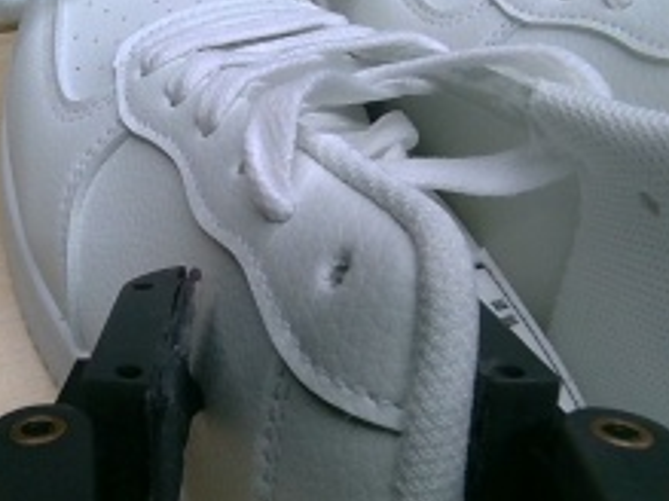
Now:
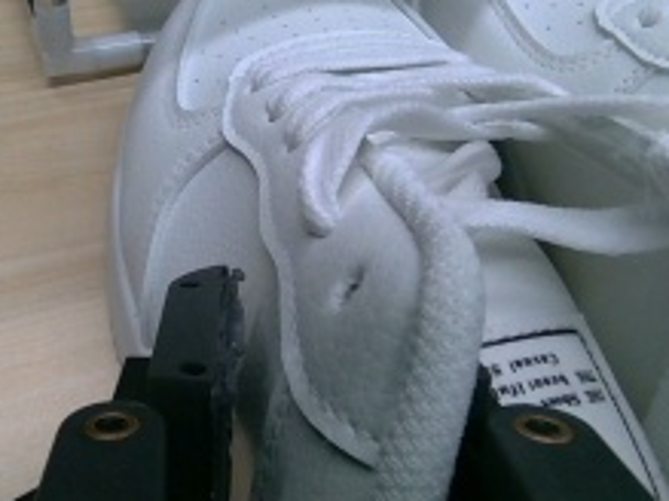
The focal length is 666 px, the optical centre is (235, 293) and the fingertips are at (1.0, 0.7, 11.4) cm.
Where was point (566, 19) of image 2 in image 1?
out of view
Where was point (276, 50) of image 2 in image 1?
[155, 29]
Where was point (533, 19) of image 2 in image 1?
out of view
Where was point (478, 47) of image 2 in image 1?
[365, 4]
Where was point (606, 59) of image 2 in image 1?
[479, 14]
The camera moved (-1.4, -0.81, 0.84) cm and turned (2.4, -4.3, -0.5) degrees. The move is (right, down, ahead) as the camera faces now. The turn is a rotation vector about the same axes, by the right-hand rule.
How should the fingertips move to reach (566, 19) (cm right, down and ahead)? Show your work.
Same point in image 1: out of view, so can't triangulate
Estimated depth ≈ 17.8 cm
Right of the camera ≈ 9.0 cm
Down from the camera ≈ -7.4 cm
From the fingertips = (right, down, depth) − fingertips = (9.0, -7.4, 17.8) − (1.0, 0.7, 11.4) = (8.0, -8.1, 6.4) cm
Between the fingers? no
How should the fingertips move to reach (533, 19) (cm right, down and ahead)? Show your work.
Same point in image 1: out of view, so can't triangulate
Estimated depth ≈ 18.3 cm
Right of the camera = (x − centre x) × depth ÷ focal length = (533 − 235) × 18.3 ÷ 666 = 8.2 cm
Down from the camera = (y − centre y) × depth ÷ focal length = (19 − 293) × 18.3 ÷ 666 = -7.5 cm
From the fingertips = (right, down, depth) − fingertips = (8.2, -7.5, 18.3) − (1.0, 0.7, 11.4) = (7.2, -8.2, 6.9) cm
Between the fingers? no
